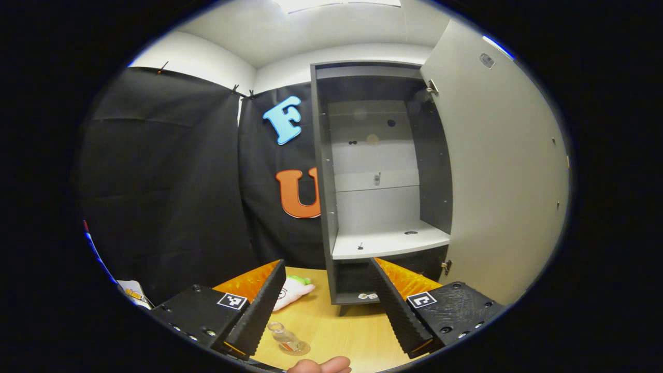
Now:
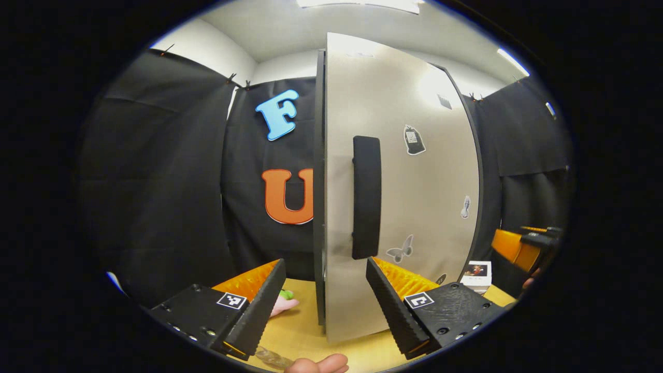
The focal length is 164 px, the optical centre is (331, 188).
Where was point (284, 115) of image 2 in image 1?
[289, 120]
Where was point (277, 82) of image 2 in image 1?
[279, 89]
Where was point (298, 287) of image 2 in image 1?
[313, 275]
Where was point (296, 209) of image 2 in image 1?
[309, 204]
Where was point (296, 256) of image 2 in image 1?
[312, 247]
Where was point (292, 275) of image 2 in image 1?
[309, 265]
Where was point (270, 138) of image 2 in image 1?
[280, 142]
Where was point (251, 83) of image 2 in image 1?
[254, 92]
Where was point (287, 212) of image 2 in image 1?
[302, 207]
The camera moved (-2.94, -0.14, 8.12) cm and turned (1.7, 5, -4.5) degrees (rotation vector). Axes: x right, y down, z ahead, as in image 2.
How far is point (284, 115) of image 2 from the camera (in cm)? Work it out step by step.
Match in image 1: (289, 120)
Lens distortion: too large to triangulate
Estimated depth ≈ 78.3 cm
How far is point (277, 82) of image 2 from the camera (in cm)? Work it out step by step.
Match in image 1: (279, 89)
Lens distortion: too large to triangulate
Estimated depth ≈ 79.1 cm
